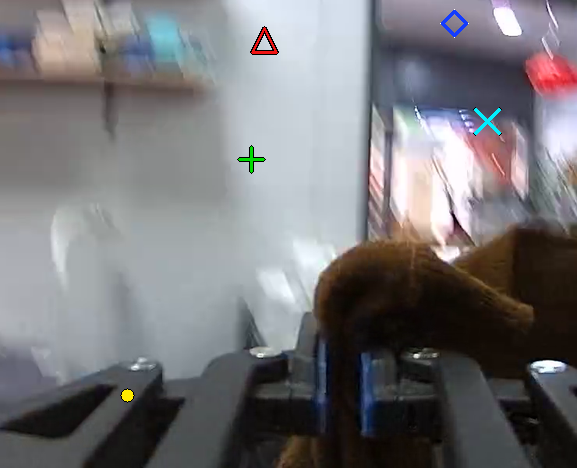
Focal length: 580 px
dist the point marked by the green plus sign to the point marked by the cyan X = 86 cm
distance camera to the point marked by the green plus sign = 153 cm
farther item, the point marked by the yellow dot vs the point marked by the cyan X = The point marked by the cyan X
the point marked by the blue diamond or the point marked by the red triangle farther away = The point marked by the blue diamond
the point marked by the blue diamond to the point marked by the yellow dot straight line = 191 cm
